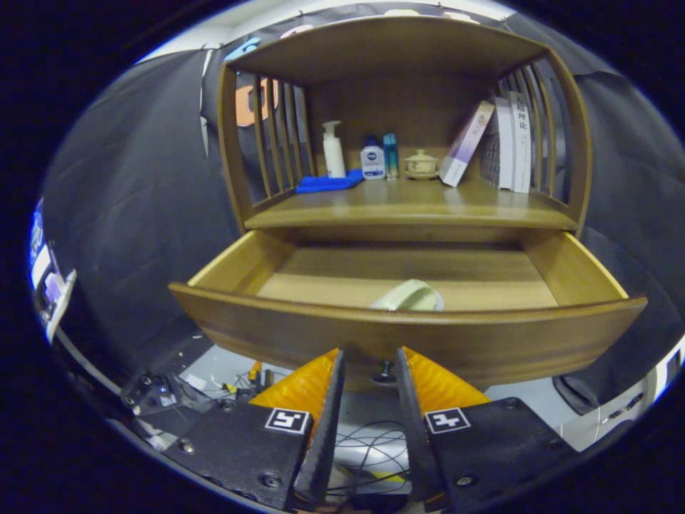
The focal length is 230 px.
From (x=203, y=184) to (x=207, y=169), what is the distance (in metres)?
0.09

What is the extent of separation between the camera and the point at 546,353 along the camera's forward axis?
10.9cm

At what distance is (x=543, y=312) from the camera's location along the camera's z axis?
9.7 centimetres

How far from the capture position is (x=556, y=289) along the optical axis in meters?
0.23

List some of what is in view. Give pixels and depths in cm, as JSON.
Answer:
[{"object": "white pump bottle", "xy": [333, 148], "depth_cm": 51.0}, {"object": "lidded cup", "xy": [421, 164], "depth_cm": 47.4}, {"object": "countertop", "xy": [408, 207], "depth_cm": 31.6}, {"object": "wooden drawer", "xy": [408, 335], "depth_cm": 12.8}, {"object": "blue cloth", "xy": [330, 183], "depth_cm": 50.4}, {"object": "small white bottle", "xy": [372, 158], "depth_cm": 53.7}]

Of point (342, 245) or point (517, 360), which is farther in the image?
point (342, 245)

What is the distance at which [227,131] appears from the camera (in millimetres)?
292

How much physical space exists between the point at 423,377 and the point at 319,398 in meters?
0.05

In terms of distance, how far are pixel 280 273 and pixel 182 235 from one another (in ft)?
2.83

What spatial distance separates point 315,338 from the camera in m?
0.16

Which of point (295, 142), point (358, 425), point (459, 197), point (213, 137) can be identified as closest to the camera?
point (459, 197)

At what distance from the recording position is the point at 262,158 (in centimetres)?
39.8

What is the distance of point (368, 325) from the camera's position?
0.13 metres

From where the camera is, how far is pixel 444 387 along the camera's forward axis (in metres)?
0.08

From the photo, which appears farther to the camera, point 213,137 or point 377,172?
point 213,137

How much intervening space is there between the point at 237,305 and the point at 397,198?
1.018ft

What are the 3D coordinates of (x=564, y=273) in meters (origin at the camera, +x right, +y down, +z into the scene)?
(0.316, 0.026, 0.212)

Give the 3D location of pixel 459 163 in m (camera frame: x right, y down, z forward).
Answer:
(0.229, -0.218, 0.382)
